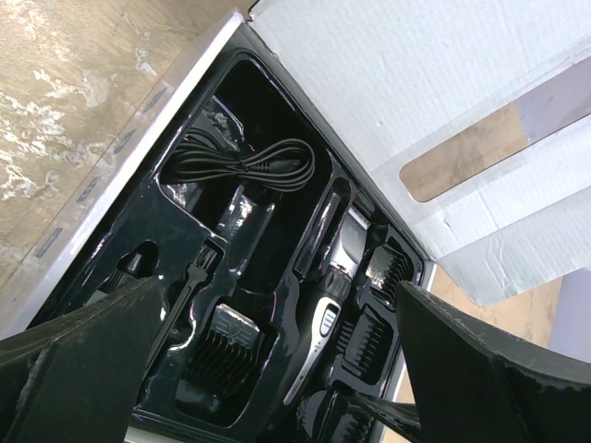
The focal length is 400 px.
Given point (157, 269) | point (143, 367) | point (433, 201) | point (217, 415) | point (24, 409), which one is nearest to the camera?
point (24, 409)

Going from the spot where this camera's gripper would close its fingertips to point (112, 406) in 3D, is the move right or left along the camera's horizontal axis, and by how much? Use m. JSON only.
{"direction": "left", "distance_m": 0.043}

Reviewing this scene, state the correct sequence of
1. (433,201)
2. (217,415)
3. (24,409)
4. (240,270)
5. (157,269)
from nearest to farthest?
(24,409) → (157,269) → (217,415) → (240,270) → (433,201)

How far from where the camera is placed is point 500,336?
0.303ft

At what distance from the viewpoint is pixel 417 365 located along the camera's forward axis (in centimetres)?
12.0

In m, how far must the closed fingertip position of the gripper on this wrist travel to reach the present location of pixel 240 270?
0.118

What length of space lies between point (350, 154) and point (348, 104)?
0.039 meters

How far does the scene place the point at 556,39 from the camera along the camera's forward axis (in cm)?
22.9

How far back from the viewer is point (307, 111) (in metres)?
0.252

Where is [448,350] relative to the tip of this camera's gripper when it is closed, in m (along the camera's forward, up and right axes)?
(-0.050, -0.006, 0.045)

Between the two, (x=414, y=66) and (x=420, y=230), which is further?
(x=420, y=230)

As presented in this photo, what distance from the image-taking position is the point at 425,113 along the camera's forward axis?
25.7cm

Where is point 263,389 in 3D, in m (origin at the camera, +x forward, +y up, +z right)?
(0.235, -0.101, -0.019)

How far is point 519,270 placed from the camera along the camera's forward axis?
33.3 centimetres

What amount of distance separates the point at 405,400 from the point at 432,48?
14.40 inches

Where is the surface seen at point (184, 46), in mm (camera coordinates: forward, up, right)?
(254, 112, -71)

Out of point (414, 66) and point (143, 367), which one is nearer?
point (143, 367)

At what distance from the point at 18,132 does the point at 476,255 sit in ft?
1.123

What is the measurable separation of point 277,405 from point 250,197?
13.8cm

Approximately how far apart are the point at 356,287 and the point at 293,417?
0.336 feet

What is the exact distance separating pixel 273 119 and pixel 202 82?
0.221ft

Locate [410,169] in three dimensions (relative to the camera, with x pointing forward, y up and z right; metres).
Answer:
(0.289, 0.038, 0.084)

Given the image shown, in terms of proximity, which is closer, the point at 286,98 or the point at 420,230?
the point at 286,98

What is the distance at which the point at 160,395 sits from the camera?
188 mm

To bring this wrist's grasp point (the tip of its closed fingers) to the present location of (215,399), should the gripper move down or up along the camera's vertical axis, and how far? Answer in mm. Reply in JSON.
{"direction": "down", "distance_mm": 77}

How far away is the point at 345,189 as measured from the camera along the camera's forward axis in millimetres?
289

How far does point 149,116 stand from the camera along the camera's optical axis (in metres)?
0.189
